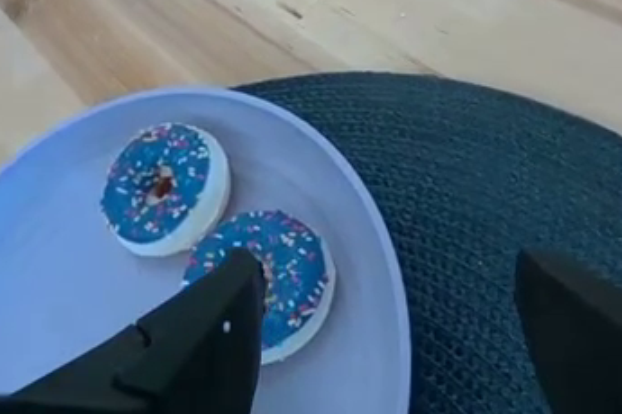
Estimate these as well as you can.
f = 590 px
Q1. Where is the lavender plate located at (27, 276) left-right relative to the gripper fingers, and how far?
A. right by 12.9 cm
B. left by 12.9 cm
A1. B

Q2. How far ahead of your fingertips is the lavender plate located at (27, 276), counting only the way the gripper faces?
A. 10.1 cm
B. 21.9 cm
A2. A

